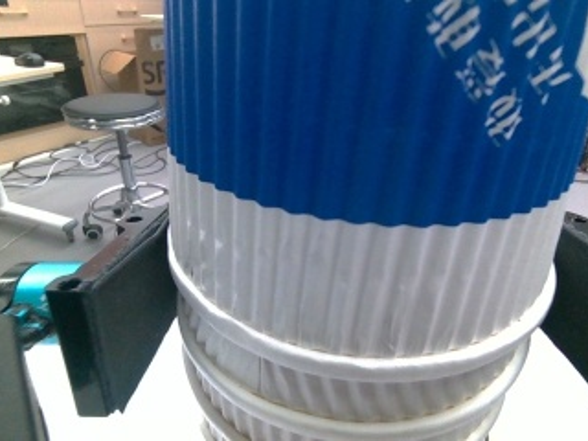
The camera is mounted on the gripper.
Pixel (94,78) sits 242.2 cm from the camera.
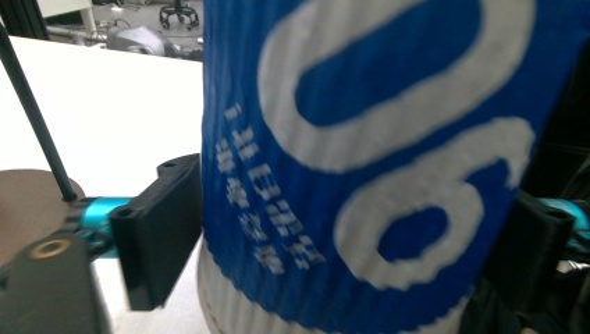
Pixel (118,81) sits 38.1 cm from the camera.
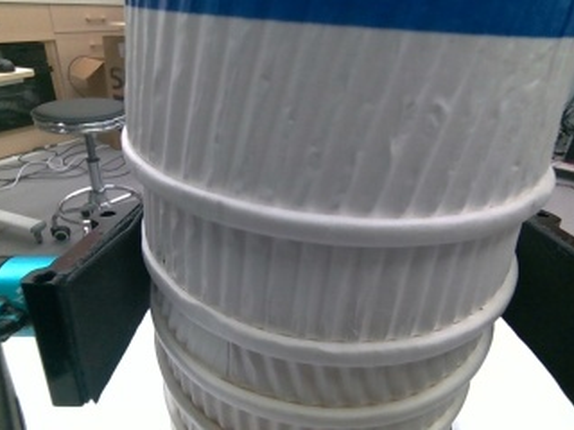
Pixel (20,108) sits 227.3 cm from the camera.
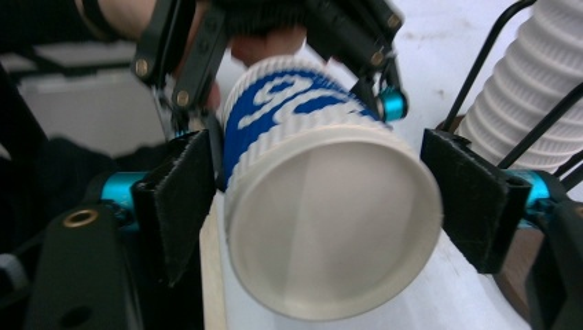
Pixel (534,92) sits 18.6 cm from the camera.
